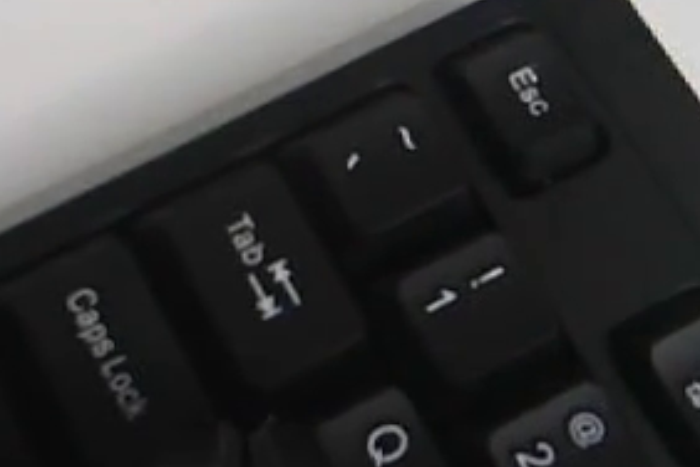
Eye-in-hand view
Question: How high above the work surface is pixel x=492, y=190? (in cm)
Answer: about 1.8 centimetres

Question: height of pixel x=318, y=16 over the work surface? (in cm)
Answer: about 0.0 centimetres

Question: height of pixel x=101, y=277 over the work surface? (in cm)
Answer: about 1.9 centimetres

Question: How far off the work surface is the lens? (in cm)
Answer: about 14.8 centimetres

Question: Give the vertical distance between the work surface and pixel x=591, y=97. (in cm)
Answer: about 1.8 centimetres

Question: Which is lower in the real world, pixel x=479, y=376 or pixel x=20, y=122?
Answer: pixel x=20, y=122

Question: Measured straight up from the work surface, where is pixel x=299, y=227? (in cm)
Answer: about 1.9 centimetres

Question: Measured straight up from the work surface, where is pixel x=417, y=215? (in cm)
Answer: about 2.0 centimetres

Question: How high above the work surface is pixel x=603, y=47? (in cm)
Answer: about 1.7 centimetres

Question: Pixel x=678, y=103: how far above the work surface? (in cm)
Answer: about 1.8 centimetres

